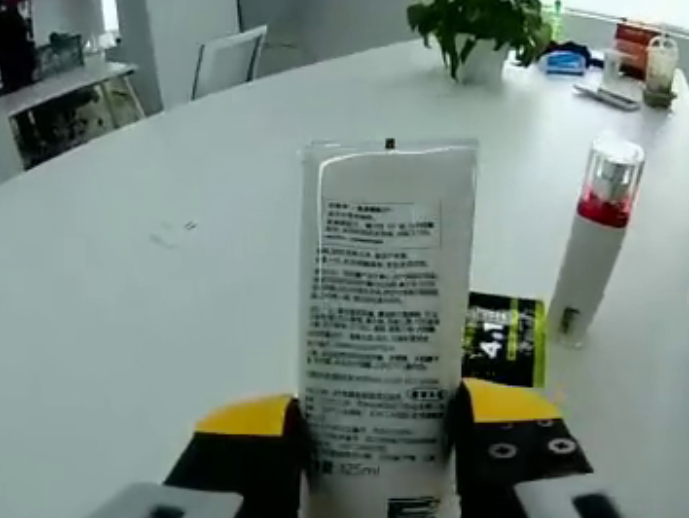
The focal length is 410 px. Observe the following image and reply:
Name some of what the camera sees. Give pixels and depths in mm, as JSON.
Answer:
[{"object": "bottle", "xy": [596, 236], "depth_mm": 233}, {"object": "packet", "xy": [505, 337], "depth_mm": 309}, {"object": "table", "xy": [96, 298], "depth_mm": 383}]

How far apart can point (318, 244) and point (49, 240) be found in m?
0.551

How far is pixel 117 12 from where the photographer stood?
2270mm

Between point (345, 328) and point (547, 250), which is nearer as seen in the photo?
point (345, 328)

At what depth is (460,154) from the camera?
4.44 inches

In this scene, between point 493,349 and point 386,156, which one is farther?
point 493,349

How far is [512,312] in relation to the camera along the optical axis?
331 millimetres

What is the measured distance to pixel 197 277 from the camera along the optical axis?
408 millimetres

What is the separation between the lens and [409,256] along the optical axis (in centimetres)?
11.5

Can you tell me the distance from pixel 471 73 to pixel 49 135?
3183mm

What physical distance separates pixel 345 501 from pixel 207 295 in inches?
12.30

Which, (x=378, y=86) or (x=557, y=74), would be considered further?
(x=557, y=74)

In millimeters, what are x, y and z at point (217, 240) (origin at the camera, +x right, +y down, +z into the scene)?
(-146, -18, 457)

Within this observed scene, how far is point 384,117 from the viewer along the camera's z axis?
748 mm

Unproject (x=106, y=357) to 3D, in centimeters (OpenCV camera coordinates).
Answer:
(-21.5, 9.5, 32.1)

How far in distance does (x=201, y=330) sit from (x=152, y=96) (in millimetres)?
2718

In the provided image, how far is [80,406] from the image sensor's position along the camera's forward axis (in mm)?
277

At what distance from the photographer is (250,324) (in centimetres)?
35.3
